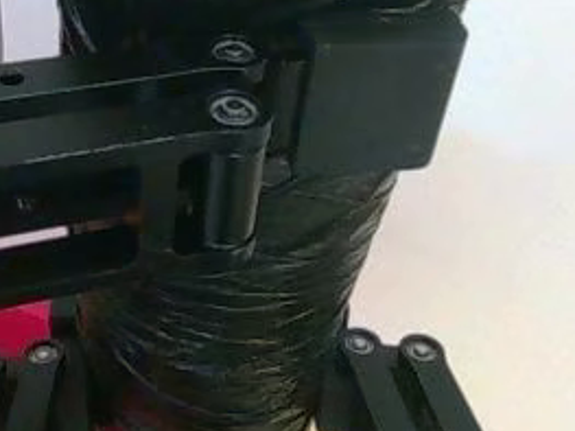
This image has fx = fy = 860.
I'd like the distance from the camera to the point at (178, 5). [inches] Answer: 3.8 in.
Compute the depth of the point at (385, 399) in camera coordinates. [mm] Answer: 146 mm.
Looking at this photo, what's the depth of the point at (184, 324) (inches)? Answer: 5.1 in.
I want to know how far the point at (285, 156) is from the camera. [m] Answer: 0.106 m.
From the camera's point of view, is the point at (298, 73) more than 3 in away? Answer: Yes.
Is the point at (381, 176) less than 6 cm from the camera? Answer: No.
